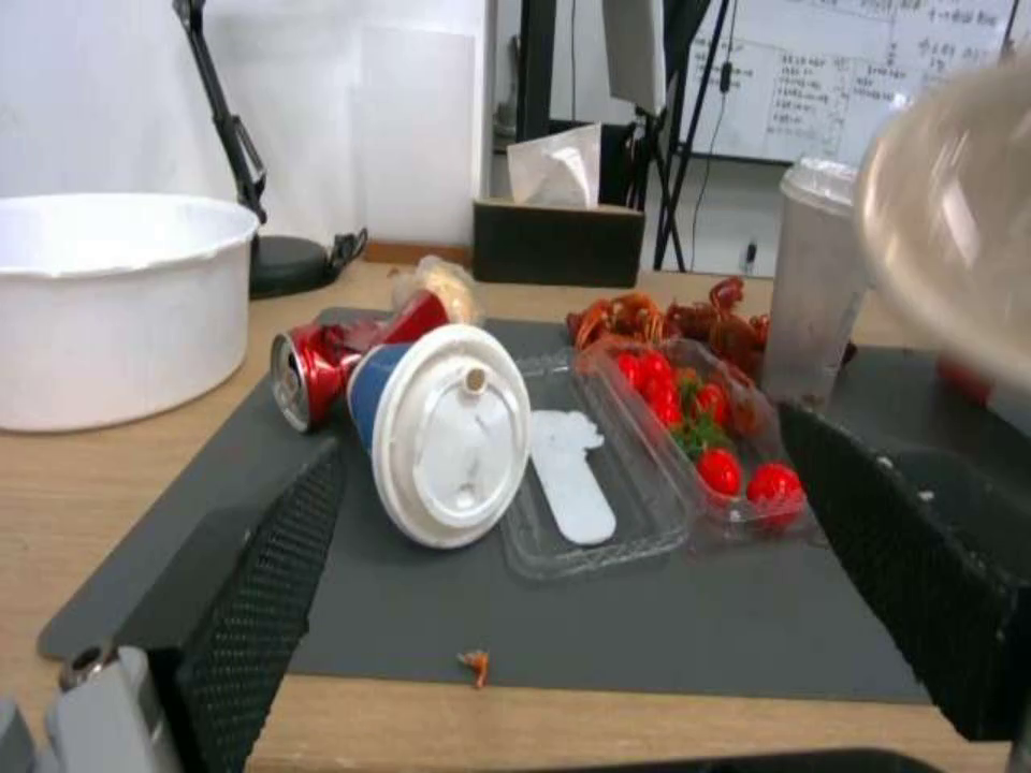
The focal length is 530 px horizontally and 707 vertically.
Input: hey which is further back, the crushed red can seen at <322, 359> or the blue white-lidded cup seen at <435, 429>
Output: crushed red can
Input: gripper aperture needed for the blue white-lidded cup seen at <435, 429>? Give it in cm. Roughly is fine. Just the number.
Output: 9
Input: How far back from the lens is the standing coffee cup seen at <817, 285>? Give it in cm. Roughly is fine. Just the number.
Output: 42
